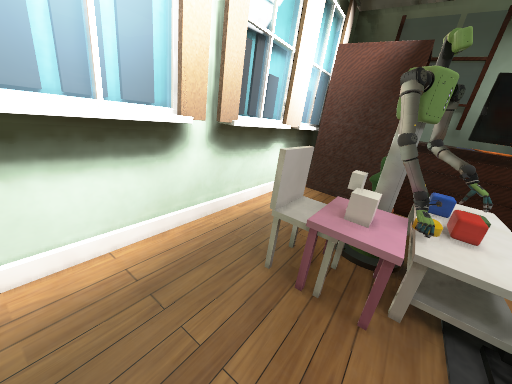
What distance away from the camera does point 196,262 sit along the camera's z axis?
138.1 centimetres

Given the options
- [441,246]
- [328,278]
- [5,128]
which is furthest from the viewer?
[328,278]

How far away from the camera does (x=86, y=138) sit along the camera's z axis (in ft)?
3.651

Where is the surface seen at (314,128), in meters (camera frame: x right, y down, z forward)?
(0.815, -0.885, 3.013)

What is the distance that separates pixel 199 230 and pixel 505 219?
2.956 meters

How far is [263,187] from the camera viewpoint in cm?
265.5

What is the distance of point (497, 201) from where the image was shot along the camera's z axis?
2151 millimetres

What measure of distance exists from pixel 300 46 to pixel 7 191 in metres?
2.434

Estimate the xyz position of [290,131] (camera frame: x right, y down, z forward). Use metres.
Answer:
(0.454, -0.797, 2.848)

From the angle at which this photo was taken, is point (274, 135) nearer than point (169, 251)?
No

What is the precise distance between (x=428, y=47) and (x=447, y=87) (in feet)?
4.409

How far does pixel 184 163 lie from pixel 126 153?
16.75 inches

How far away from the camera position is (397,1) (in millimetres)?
3033

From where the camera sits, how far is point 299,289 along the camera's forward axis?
127.4 cm

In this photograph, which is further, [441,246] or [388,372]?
[441,246]

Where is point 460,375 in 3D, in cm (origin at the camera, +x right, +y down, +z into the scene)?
(87.8, 78.8, 92.8)

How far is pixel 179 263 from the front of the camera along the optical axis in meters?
1.351

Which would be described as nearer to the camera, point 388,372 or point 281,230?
point 388,372

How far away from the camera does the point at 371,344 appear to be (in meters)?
1.021

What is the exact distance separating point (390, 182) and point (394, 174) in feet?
0.200

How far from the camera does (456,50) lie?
3.976 feet

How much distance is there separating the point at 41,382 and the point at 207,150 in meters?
1.488

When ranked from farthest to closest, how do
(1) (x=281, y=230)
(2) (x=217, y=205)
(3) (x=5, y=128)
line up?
(2) (x=217, y=205)
(1) (x=281, y=230)
(3) (x=5, y=128)
